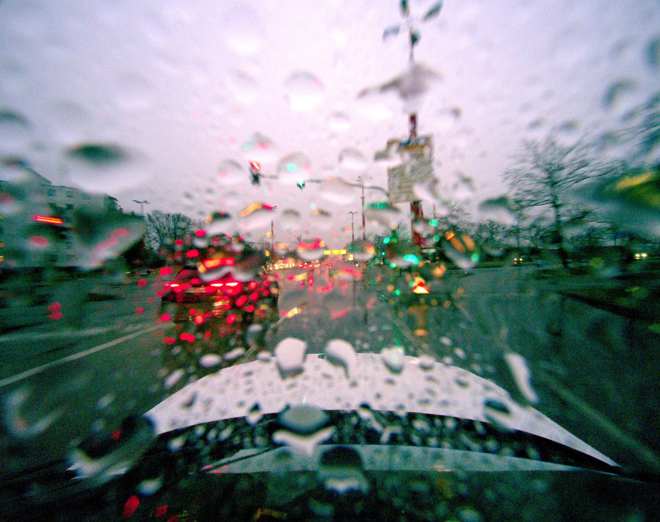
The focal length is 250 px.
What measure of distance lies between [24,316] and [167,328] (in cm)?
732

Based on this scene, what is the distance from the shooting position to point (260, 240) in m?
44.4

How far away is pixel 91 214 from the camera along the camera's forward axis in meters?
56.3

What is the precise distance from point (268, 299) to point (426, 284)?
5822 millimetres

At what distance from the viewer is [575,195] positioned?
85.0 feet

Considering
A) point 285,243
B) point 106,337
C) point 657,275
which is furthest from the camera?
point 285,243

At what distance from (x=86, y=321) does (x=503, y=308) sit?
475 inches

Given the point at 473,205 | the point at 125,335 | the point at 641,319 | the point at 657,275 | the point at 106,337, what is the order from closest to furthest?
1. the point at 125,335
2. the point at 106,337
3. the point at 641,319
4. the point at 473,205
5. the point at 657,275

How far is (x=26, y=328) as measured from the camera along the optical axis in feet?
20.0

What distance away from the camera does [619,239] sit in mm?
14356

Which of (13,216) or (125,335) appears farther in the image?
(13,216)

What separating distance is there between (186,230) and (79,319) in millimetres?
5659

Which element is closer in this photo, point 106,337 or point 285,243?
point 106,337

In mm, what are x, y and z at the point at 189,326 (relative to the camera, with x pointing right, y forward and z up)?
(-2564, 4372, -1166)

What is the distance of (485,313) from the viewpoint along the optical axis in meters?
7.24

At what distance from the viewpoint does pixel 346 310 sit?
7.95 meters

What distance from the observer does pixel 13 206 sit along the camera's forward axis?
156 feet

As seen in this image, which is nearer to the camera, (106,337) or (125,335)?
(125,335)

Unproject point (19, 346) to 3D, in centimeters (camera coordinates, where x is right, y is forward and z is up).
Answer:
(-611, 479, -166)

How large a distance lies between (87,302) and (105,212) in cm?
6624

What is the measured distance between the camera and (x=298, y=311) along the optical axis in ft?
25.3

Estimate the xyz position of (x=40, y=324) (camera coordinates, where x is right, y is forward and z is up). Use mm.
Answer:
(-7860, 6598, -1717)

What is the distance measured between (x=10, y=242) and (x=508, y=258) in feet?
395
